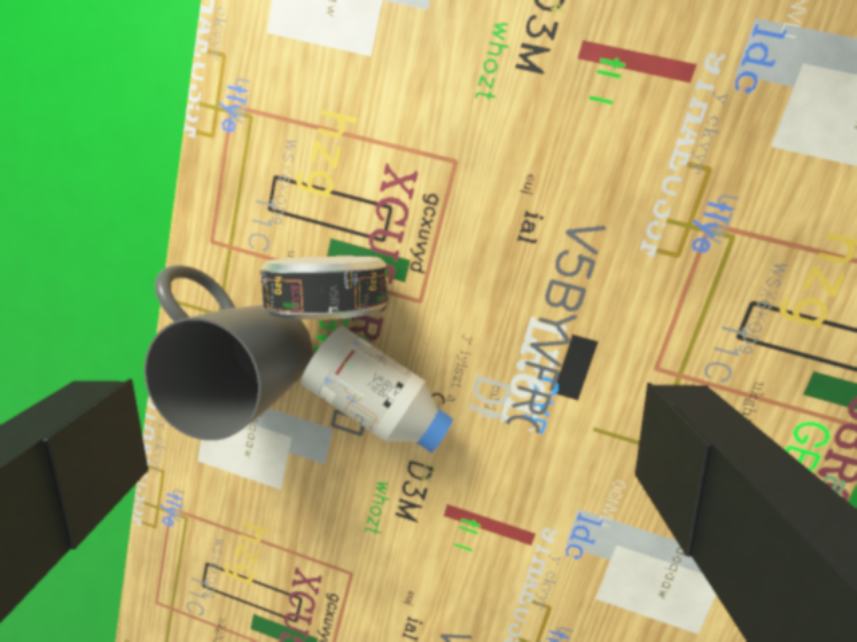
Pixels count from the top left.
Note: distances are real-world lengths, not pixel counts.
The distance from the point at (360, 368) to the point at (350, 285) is 6.7 centimeters.
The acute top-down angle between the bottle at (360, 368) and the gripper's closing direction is 32°.
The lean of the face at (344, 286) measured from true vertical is 52°.
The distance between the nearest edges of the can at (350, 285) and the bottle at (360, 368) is 1.5 centimeters.
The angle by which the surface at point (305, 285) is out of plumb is 85°.
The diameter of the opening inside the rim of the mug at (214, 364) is 7.9 centimeters.
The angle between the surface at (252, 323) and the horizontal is 87°.
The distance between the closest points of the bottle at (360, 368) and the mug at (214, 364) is 0.7 centimeters.
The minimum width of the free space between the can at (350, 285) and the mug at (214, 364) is 0.8 centimeters.
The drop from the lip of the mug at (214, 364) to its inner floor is 9.4 centimeters.
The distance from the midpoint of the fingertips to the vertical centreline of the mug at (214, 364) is 18.2 centimeters.
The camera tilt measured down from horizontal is 75°.
